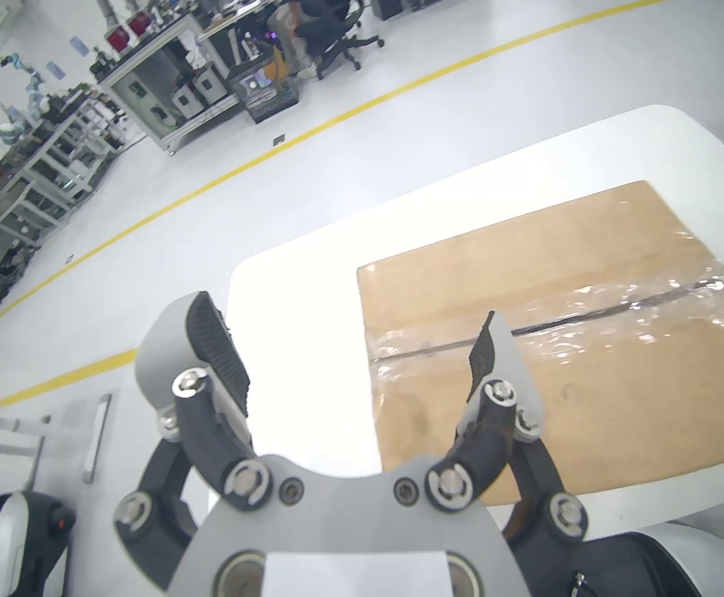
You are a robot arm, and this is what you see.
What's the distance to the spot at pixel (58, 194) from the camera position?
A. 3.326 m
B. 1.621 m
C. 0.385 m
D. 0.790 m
A
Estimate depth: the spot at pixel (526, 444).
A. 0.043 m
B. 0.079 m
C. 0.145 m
B
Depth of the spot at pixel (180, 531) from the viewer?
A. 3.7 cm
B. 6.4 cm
B
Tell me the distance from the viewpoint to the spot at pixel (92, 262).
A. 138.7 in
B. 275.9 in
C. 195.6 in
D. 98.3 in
D
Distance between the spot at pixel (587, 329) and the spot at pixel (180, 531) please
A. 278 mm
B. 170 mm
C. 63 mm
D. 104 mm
A
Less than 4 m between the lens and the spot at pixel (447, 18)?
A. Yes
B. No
A
